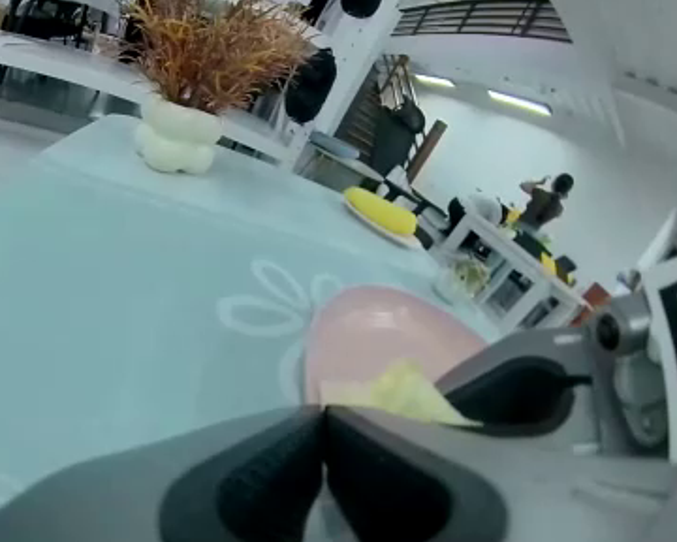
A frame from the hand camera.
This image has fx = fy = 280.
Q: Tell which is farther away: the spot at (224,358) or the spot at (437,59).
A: the spot at (437,59)
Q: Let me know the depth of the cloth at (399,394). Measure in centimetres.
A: about 14.2 cm
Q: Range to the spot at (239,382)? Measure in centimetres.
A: about 14.9 cm
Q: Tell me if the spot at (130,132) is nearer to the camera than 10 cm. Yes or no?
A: no
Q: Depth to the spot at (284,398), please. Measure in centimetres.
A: about 15.7 cm
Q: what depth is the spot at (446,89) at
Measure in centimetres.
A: about 482.7 cm
